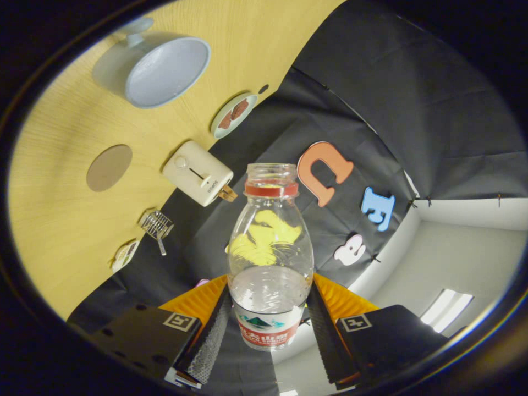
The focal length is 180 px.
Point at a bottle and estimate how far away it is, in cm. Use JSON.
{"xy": [271, 253], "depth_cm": 9.8}
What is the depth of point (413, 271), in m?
1.423
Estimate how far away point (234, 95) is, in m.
0.406
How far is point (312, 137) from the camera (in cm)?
84.7
